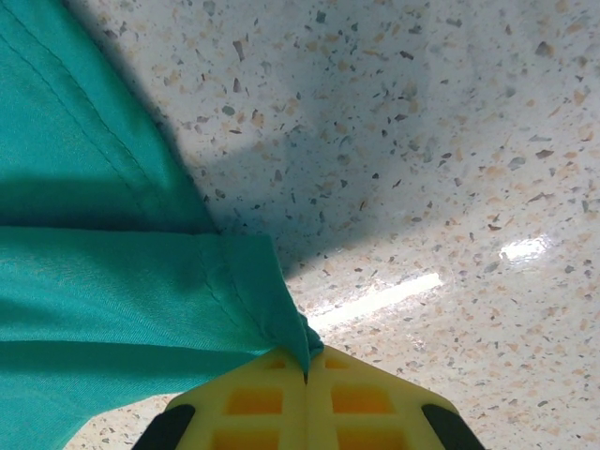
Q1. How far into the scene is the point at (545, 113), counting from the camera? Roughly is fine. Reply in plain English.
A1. About 9 cm.

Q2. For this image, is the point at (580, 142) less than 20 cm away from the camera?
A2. yes

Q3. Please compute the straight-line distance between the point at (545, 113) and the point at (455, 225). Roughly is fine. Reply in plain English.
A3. ~3 cm

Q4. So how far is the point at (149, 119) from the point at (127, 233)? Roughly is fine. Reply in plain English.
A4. Around 3 cm, point to point.

